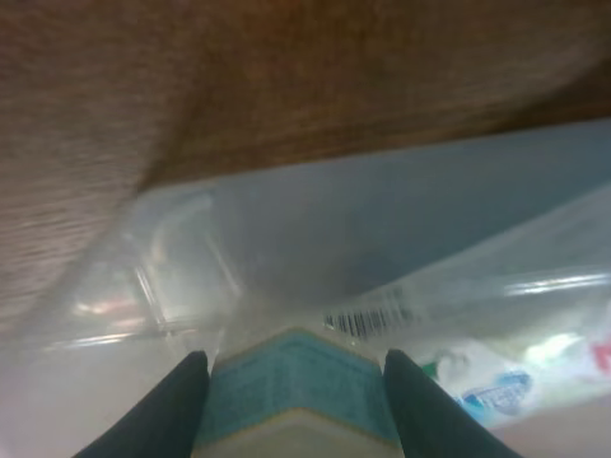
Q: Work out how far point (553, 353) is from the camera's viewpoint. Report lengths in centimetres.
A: About 14.6cm.
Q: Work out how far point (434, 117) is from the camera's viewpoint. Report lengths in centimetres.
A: About 11.2cm.
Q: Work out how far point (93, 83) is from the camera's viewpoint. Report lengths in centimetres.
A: About 10.7cm.
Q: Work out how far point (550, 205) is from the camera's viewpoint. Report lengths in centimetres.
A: About 12.3cm.
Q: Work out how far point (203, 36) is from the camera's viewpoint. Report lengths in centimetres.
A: About 10.2cm.
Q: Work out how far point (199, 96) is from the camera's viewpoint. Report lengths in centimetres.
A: About 10.9cm.
